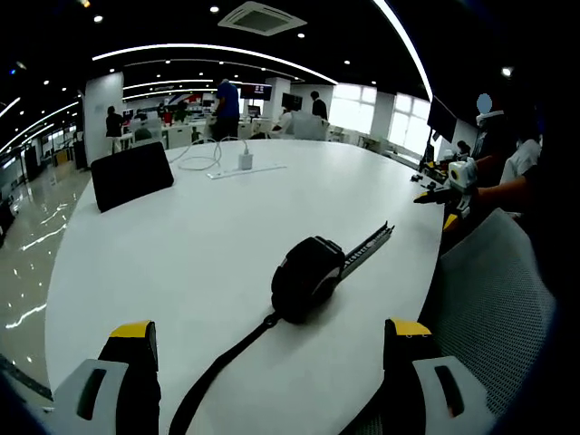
Of the point at (198, 92) and the point at (203, 214), the one sitting further away is the point at (198, 92).
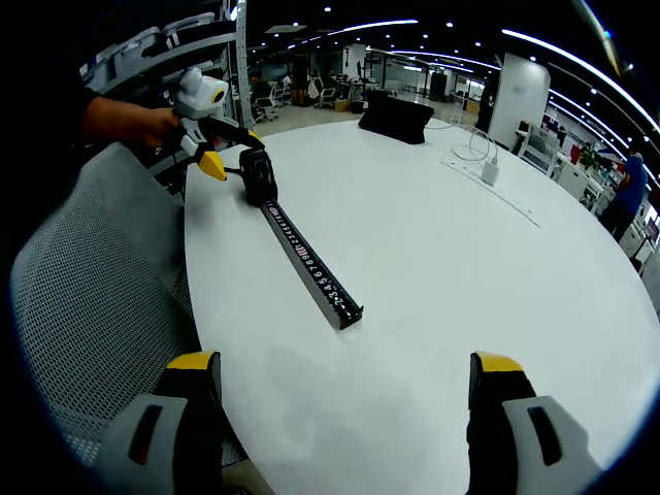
Of the point at (437, 308) and the point at (505, 166), the one sitting further away is the point at (505, 166).
